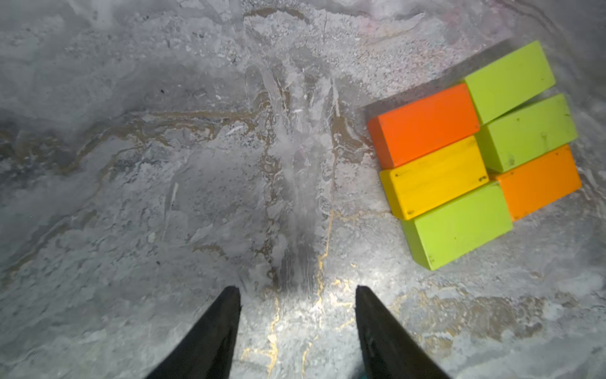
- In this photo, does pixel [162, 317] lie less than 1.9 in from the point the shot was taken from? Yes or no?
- no
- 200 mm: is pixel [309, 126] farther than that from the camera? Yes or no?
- no
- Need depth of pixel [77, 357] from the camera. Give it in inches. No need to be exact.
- Depth: 4 in.
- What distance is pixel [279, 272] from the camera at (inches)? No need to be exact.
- It's roughly 5 in from the lens.
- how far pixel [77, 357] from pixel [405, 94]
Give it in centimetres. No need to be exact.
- The distance is about 23 cm.
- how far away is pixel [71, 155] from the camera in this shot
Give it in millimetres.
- It's 113 mm away.
